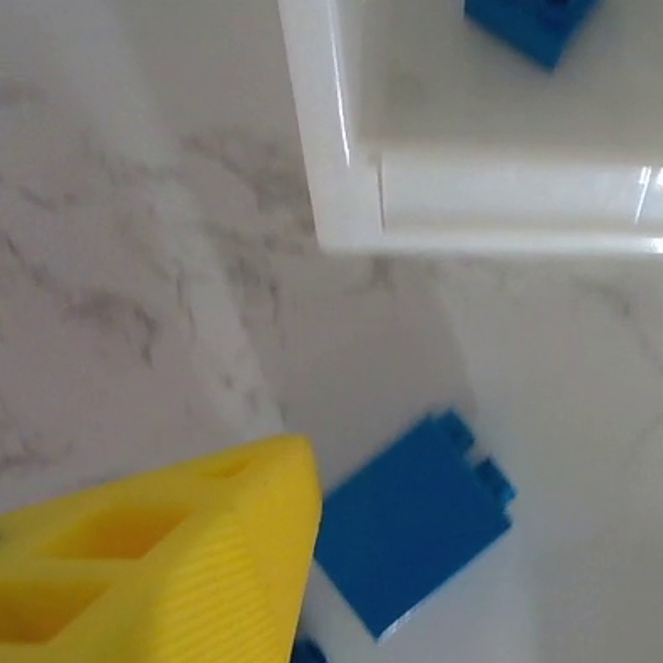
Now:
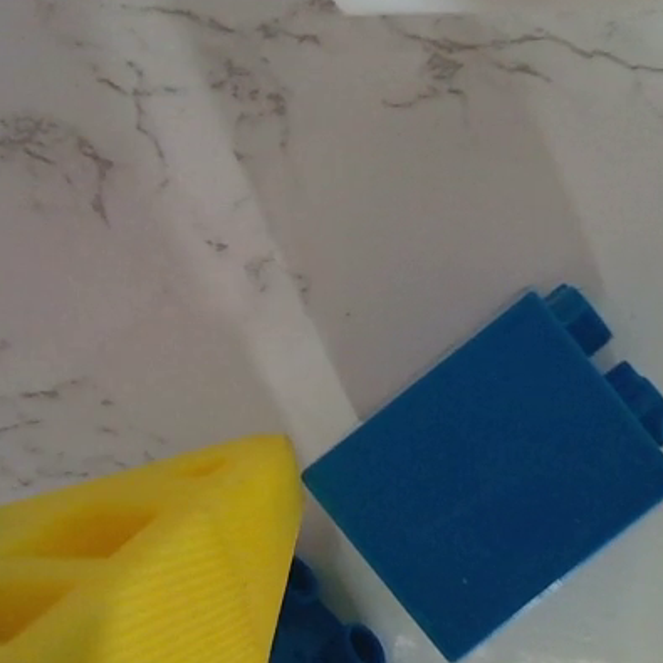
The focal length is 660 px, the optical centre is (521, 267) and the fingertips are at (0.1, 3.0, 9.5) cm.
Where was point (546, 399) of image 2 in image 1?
[435, 477]
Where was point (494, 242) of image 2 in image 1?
[407, 380]
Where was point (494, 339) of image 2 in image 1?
[405, 443]
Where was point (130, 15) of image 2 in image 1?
[177, 230]
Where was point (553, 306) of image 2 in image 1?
[440, 424]
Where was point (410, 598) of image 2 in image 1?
[352, 596]
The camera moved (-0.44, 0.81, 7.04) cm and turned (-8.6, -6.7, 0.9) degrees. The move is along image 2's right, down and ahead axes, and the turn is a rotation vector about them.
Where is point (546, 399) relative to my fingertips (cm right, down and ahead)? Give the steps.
Same point in image 1: (435, 477)
Lens distortion: small, but the shift is too small to rely on once the turn is undone
Depth by eye ≈ 8.3 cm
Right of the camera = (x - centre x) × depth / focal length = (546 - 521) × 8.3 / 660 = 0.3 cm
Down from the camera = (y - centre y) × depth / focal length = (399 - 267) × 8.3 / 660 = 1.7 cm
From the fingertips = (right, down, depth) - fingertips = (0.3, 1.7, 8.3) - (0.1, 3.0, 9.5) = (0.2, -1.3, -1.2) cm
Would the fingertips close on that exact spot? maybe
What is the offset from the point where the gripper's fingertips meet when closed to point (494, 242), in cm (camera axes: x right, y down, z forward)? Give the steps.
Same point in image 1: (407, 380)
Lens distortion: small
Corrected for the turn = (407, 380) rotated by (8.6, 6.7, -0.9) degrees = (487, 280)
Parallax in y = 280 - 242 = 38 px
Pixels from centre = 280 - 267 = 13 px
Depth = (focal length × move down - pixels from centre × move ahead) / parallax = (660 × 0.81 - 13 × 7.04) / 38 = (534.6 - 91.52) / 38 = 443.08 / 38 = 11.7 cm
Right of the camera = (x - centre x) × depth / focal length = (494 - 521) × 11.7 / 660 = -0.5 cm
Down from the camera = (y - centre y) × depth / focal length = (242 - 267) × 11.7 / 660 = -0.4 cm
From the fingertips = (right, down, depth) - fingertips = (-0.5, -0.4, 11.7) - (0.1, 3.0, 9.5) = (-0.6, -3.4, 2.2) cm
Would the fingertips close on that exact spot? no
